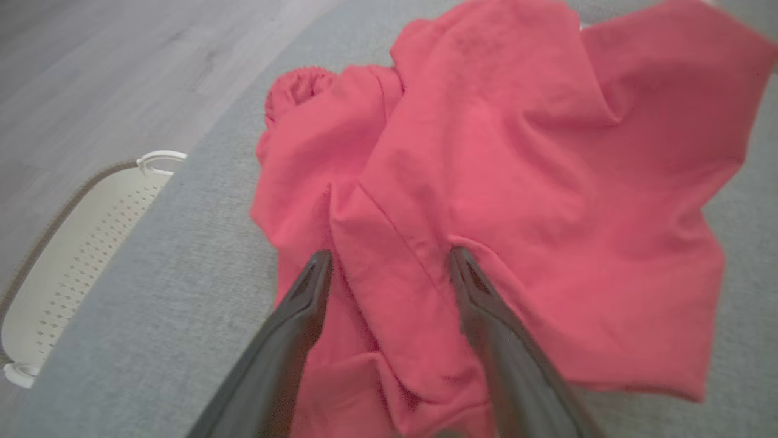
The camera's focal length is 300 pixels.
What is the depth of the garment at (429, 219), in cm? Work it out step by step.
Physical size: about 16.5 cm
Opposite edges: (253, 219), (704, 219)
Size in the image = 704 - 253 = 451 px
Depth = focal length * physical size / size in the image = 300 * 16.5 / 451 = 11.0 cm
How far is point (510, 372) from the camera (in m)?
0.064
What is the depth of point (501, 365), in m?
0.067
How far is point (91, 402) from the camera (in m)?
0.111
